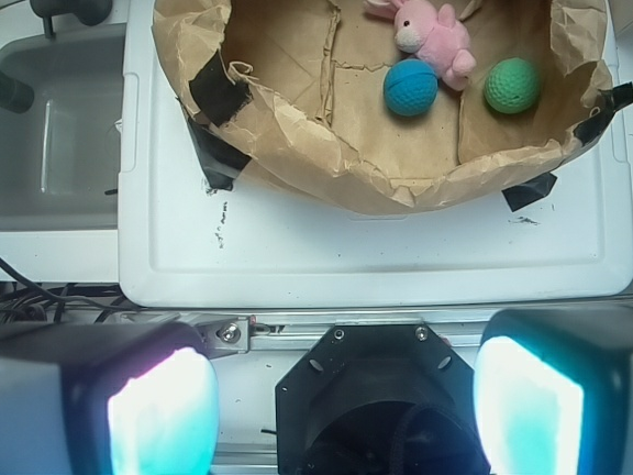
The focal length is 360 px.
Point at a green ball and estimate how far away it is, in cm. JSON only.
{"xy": [511, 86], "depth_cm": 25.3}
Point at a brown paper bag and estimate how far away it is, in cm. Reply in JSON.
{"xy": [330, 156], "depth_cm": 16.2}
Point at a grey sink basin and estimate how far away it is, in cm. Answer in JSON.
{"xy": [54, 133], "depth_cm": 34.2}
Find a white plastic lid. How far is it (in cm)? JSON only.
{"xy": [373, 254], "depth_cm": 27.9}
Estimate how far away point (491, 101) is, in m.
0.270
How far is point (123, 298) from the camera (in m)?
0.289
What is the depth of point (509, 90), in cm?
25.5
